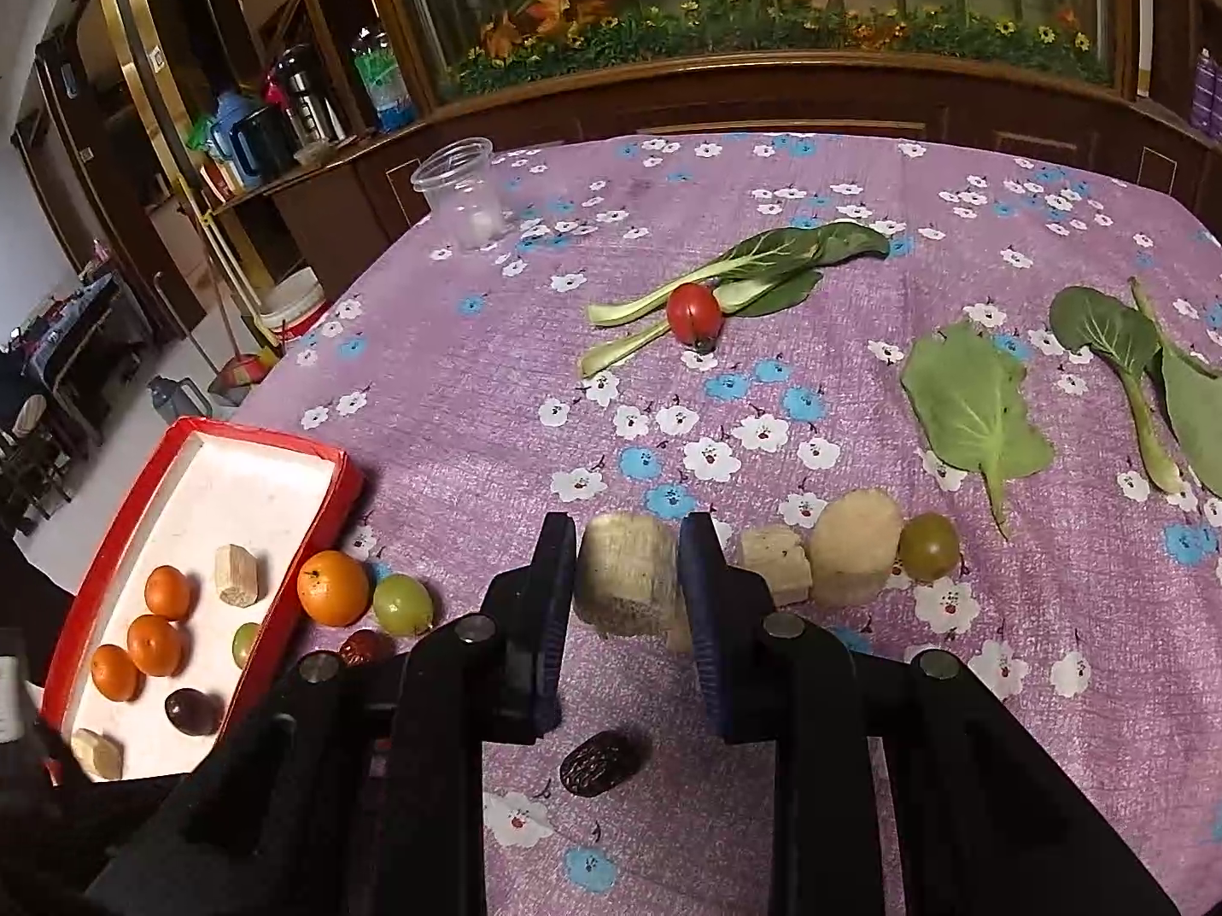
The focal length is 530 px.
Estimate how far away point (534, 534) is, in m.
0.227
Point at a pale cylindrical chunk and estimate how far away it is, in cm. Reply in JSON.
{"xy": [626, 575], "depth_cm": 11.2}
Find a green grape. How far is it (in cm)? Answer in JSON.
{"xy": [926, 545], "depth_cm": 16.2}
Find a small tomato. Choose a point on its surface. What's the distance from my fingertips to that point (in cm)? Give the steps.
Where the fingertips would meet: pixel (628, 539), depth ~ 12.9 cm
Small tomato: pixel (694, 312), depth ~ 27.8 cm
Forward = object depth - fingertip depth = 27.8 - 12.9 = 14.9 cm
Right of the fingertips ~ 3.7 cm
Down from the fingertips ~ -8.0 cm
Straight-line distance = sqrt(forward**2 + right**2 + down**2) = sqrt(14.9**2 + 3.7**2 + (-8.0)**2) = 17.3 cm
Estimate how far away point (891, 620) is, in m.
0.163
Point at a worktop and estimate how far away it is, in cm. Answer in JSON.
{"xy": [457, 405], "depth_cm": 29.9}
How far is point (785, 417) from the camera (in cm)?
24.3
